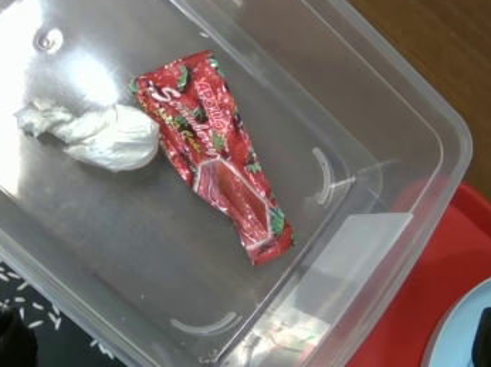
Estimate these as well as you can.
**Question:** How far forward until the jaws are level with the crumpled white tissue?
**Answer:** 15.9 centimetres.

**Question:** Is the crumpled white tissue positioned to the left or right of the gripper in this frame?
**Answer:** Left.

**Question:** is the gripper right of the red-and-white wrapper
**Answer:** Yes.

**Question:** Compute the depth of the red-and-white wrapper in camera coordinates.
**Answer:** 28.3 centimetres.

